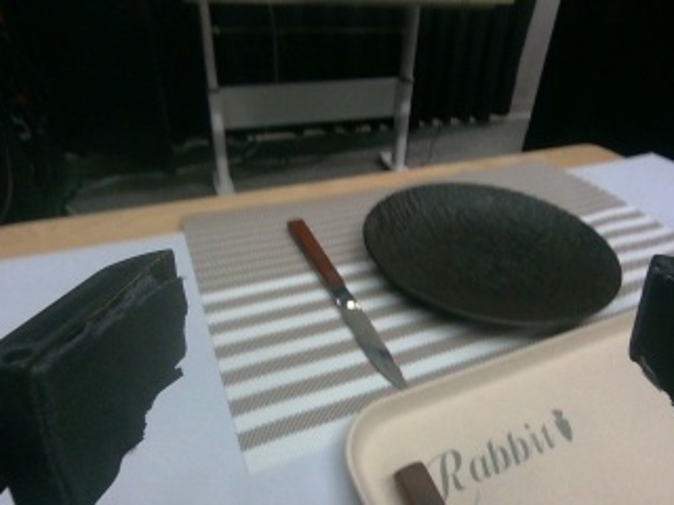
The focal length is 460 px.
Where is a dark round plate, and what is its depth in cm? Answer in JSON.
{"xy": [477, 247], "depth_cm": 39.6}
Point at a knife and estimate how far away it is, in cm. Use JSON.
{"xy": [357, 320], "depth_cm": 32.0}
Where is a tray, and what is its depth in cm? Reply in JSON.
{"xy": [548, 426], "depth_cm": 25.7}
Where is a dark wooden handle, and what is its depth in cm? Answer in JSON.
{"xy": [300, 234], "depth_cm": 39.6}
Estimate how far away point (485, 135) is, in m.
2.503
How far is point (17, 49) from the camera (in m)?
1.555
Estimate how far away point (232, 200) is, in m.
0.495
